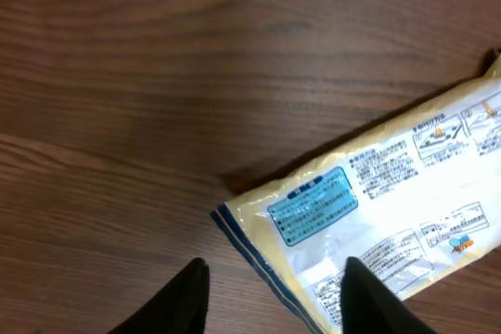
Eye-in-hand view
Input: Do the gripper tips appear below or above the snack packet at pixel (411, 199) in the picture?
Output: Below.
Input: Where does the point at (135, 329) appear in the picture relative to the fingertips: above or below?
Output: Below.
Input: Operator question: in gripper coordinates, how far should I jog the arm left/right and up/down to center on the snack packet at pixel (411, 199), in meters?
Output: Right 0.100 meters, down 0.040 meters.
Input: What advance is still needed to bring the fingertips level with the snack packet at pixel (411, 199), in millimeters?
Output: Approx. 108 millimeters.
